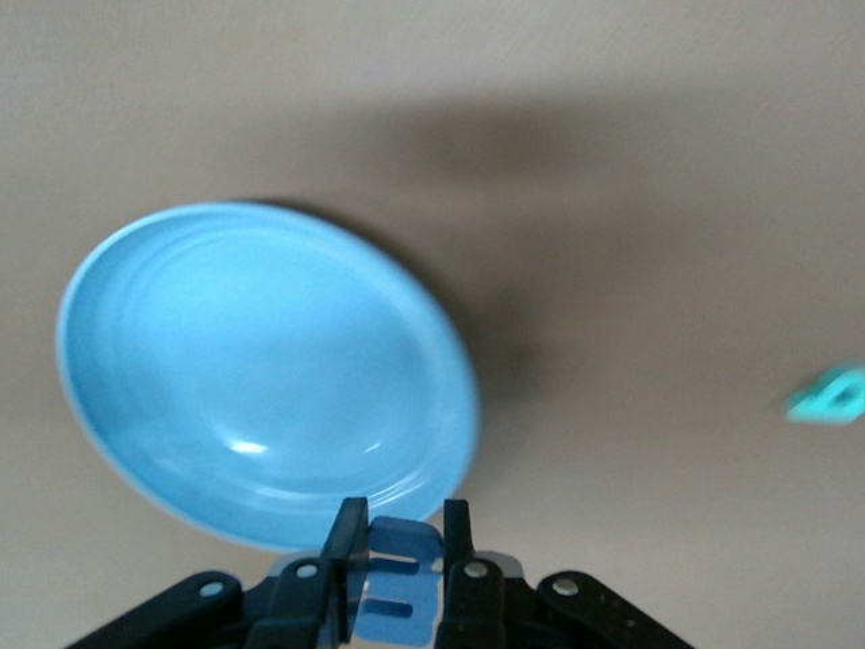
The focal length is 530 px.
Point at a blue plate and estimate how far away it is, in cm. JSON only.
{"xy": [260, 371], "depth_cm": 25.7}
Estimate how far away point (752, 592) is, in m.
0.31
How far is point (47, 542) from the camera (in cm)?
34.0
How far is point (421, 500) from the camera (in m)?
0.27
